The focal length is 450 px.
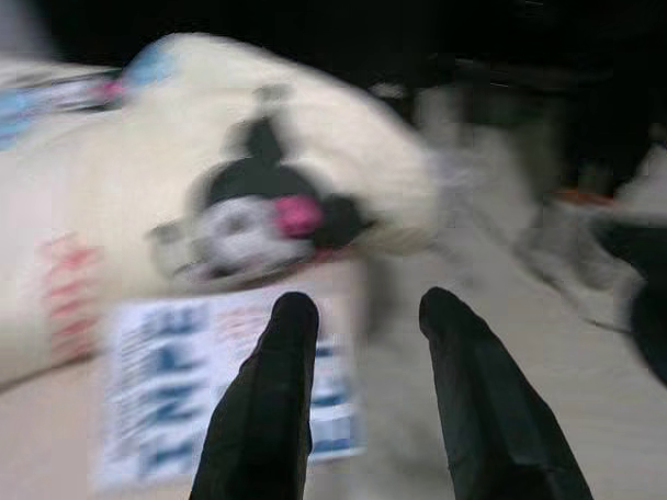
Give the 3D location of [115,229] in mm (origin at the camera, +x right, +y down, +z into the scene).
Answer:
(-201, -19, 415)

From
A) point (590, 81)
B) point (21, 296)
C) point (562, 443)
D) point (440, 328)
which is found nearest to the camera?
point (562, 443)

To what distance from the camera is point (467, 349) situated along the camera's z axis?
0.077m

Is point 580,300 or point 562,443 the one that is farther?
point 580,300

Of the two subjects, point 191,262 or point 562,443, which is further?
point 191,262

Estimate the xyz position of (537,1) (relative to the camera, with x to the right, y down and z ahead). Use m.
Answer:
(0.389, -0.475, 0.844)

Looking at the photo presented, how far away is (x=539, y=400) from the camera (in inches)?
2.71

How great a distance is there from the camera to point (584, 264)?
1.019m

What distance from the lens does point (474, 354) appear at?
7.6 centimetres

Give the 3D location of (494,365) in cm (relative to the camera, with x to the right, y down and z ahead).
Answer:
(2.6, 1.9, 7.3)

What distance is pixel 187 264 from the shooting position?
410 mm

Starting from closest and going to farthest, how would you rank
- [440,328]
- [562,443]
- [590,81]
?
[562,443] < [440,328] < [590,81]

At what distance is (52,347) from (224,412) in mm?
418

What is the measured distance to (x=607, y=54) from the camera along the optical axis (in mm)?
848

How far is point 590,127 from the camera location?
0.925m

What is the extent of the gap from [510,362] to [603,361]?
1007 mm

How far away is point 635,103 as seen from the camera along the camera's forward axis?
2.878ft

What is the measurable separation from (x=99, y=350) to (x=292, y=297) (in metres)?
0.383

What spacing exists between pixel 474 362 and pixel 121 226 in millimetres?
408

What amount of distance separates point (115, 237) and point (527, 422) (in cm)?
41.8

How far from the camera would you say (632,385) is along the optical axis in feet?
2.911

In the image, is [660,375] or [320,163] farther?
[660,375]

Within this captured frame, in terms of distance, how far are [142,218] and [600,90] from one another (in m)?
0.897
